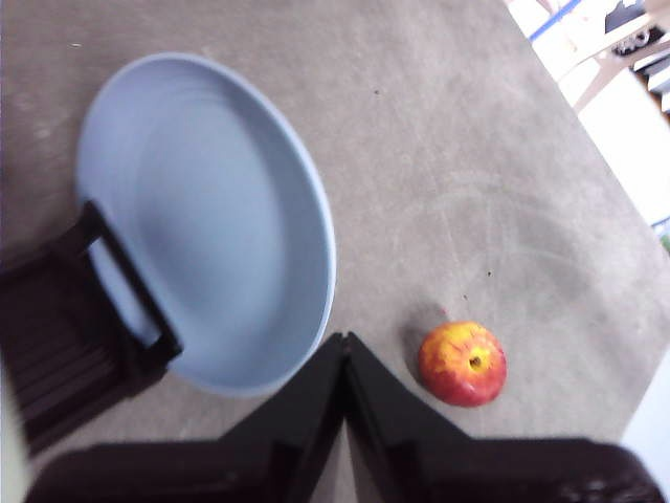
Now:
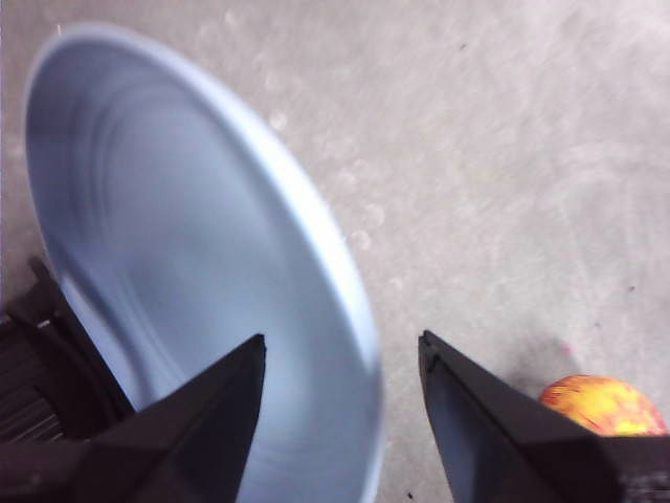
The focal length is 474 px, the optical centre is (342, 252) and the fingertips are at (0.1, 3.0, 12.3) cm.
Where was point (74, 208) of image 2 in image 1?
[113, 178]
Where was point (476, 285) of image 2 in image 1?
[382, 262]
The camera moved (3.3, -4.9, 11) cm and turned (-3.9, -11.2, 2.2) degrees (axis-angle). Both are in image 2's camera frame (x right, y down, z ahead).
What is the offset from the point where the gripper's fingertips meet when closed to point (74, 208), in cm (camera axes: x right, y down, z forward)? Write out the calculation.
Match in image 1: (113, 178)
Lens distortion: small
With the camera's turn undone = (113, 178) rotated by (3.9, 11.2, -2.2) degrees = (214, 158)
Disparity in x = 214 - 74 = 140 px
Pixels from centre = 214 - 342 = -128 px
Depth = (focal length * move right - pixels from centre * move ahead) / disparity = (474 * 3.3 - (-128) * 11) / 140 = (1564.2 - (-1408)) / 140 = 2972.2 / 140 = 21.2 cm
Right of the camera = (x - centre x) * depth / focal length = (74 - 342) * 21.2 / 474 = -12.0 cm
Down from the camera = (y - centre y) * depth / focal length = (208 - 252) * 21.2 / 474 = -2.0 cm
Offset = (right, down, depth) - fingertips = (-12.0, -2.0, 21.2) - (0.1, 3.0, 12.3) = (-12.1, -5.0, 8.9) cm
Between the fingers? no
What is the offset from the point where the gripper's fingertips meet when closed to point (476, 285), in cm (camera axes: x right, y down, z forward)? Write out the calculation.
Match in image 1: (382, 262)
Lens distortion: small
With the camera's turn undone = (382, 262) rotated by (3.9, 11.2, -2.2) degrees = (478, 226)
Disparity in y = 226 - 285 = -59 px
Pixels from centre = 226 - 252 = -26 px
Depth = (focal length * move down - pixels from centre * move ahead) / disparity = (474 * (-4.9) - (-26) * 11) / (-59) = (-2322.6 - (-286)) / (-59) = -2036.6 / (-59) = 34.5 cm
Right of the camera = (x - centre x) * depth / focal length = (476 - 342) * 34.5 / 474 = 9.8 cm
Down from the camera = (y - centre y) * depth / focal length = (285 - 252) * 34.5 / 474 = 2.4 cm
Offset = (right, down, depth) - fingertips = (9.8, 2.4, 34.5) - (0.1, 3.0, 12.3) = (9.7, -0.6, 22.2) cm
Between the fingers? no
